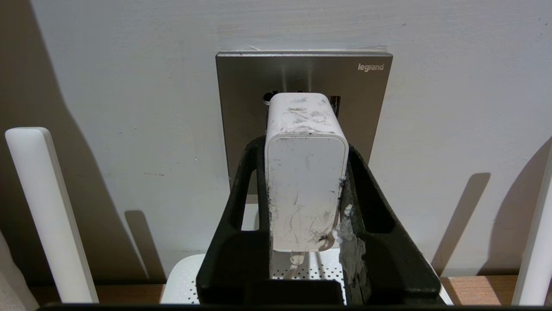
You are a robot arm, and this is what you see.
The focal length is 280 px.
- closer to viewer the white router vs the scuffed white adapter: The scuffed white adapter
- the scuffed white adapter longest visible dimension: 7.3 cm
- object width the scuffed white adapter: 3.2 cm
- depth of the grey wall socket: 15.2 cm
